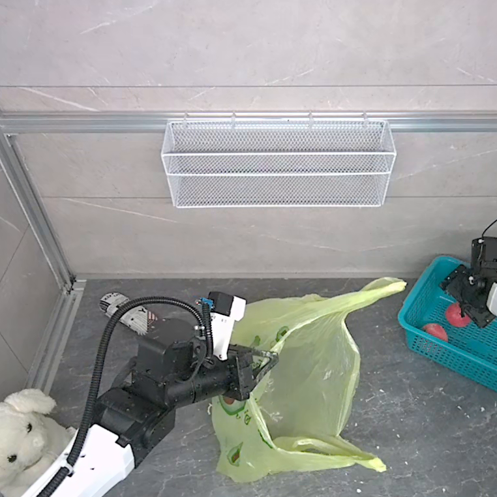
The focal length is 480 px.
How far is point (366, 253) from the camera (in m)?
1.215
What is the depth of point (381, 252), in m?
1.215
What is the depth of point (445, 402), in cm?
100.6
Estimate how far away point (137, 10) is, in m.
0.796
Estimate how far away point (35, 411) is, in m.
0.785
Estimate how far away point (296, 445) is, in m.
0.730
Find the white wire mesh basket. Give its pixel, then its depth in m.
(207, 168), 0.901 m
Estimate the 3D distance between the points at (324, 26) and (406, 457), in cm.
80.0
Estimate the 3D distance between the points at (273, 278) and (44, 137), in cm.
59.8
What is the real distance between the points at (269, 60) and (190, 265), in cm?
55.5
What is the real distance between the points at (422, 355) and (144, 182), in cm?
72.8
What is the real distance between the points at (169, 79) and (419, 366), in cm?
77.9
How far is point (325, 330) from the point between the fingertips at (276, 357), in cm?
16.0
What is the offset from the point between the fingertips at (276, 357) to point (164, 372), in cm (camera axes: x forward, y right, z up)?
-16.1, -13.5, -0.5
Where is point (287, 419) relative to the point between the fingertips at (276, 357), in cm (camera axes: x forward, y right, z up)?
20.0, 2.6, -13.7
